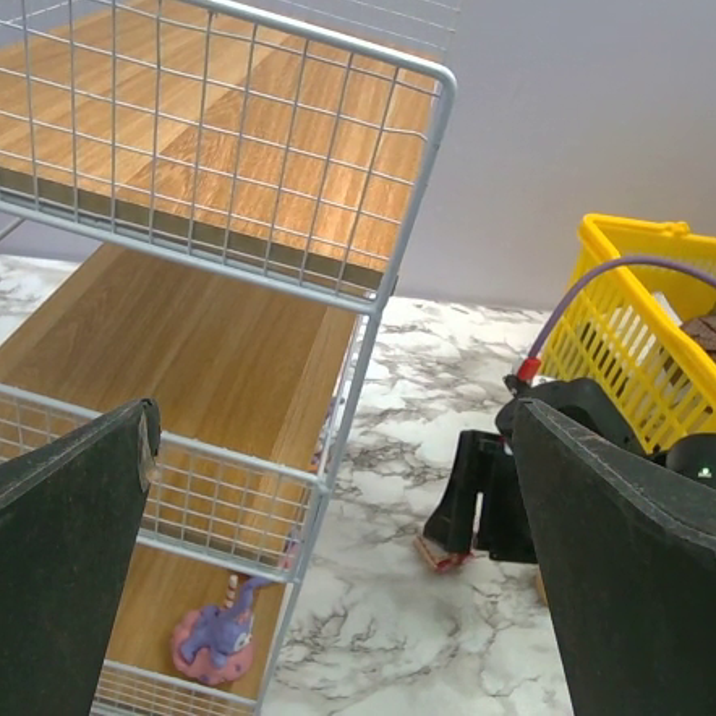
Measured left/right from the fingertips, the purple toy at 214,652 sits 0.098 m left.
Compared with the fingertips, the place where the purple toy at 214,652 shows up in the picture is lower.
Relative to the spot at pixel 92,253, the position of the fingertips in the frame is lower.
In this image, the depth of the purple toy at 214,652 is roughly 0.448 m.
